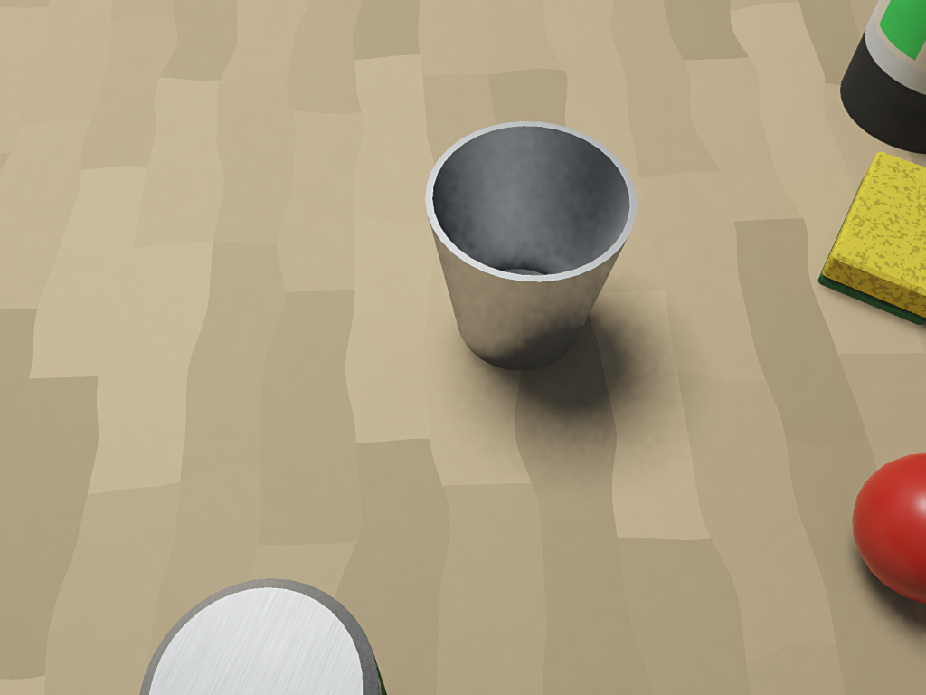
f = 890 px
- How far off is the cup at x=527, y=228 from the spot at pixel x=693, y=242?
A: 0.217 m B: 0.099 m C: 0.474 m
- B
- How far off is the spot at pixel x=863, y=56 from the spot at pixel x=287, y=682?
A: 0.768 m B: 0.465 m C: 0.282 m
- B
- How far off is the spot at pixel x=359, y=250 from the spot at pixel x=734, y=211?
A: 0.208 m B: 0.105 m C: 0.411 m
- A
